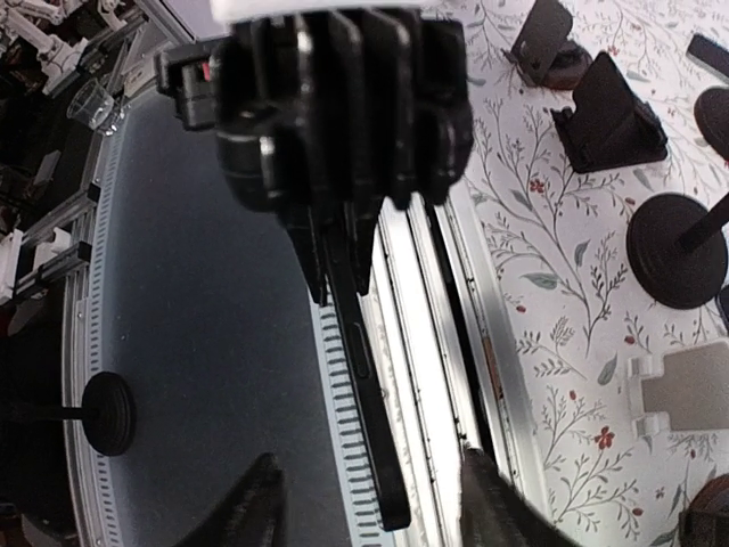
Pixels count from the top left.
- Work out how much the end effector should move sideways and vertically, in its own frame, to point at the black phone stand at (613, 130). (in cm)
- To center the black phone stand at (613, 130) on the tool axis, the gripper moves 20.8 centimetres right and 8.1 centimetres up.
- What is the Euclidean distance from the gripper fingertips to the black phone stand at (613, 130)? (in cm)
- The black phone stand at (613, 130) lies roughly 31.9 centimetres from the fingertips.
